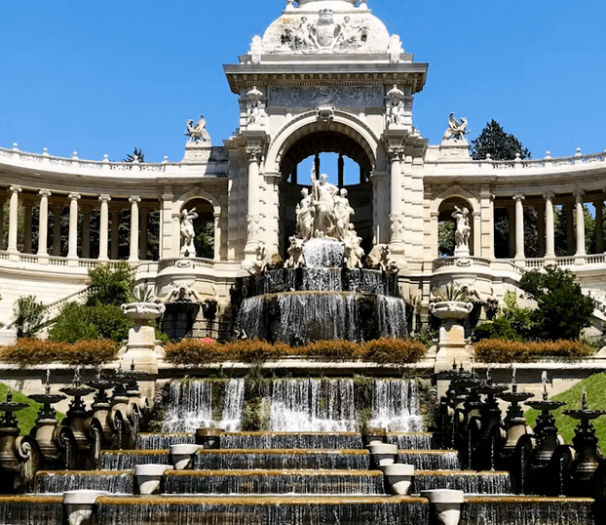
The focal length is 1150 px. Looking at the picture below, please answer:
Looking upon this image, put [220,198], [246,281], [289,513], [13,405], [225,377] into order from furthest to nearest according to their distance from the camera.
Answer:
[220,198]
[246,281]
[225,377]
[13,405]
[289,513]

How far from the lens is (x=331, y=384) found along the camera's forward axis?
136 ft

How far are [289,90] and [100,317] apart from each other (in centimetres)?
2379

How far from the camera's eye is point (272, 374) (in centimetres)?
4474

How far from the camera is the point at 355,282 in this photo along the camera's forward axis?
61836mm

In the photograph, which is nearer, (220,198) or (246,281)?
(246,281)

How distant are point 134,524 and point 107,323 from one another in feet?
110

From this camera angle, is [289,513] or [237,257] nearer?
[289,513]

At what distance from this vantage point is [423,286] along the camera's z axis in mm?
68252

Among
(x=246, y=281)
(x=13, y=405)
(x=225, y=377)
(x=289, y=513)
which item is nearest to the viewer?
(x=289, y=513)

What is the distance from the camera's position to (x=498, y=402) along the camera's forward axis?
39.0 meters

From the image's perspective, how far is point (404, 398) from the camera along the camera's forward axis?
41.8m

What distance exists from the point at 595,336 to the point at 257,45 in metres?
30.1

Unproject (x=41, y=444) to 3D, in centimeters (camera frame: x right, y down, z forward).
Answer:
(-742, 515, 3268)

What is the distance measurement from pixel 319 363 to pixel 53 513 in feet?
65.7

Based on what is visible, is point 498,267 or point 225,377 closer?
point 225,377

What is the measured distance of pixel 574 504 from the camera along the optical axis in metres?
26.7

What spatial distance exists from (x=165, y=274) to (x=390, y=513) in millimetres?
43728

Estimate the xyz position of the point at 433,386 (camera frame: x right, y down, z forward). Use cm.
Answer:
(489, 467, 4306)

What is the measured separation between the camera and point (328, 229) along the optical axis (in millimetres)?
65976

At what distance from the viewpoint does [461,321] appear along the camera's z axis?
6298cm

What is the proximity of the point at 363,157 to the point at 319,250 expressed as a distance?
1665 cm

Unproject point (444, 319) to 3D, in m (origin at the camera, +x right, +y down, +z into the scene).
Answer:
(5.95, 2.39, 48.03)
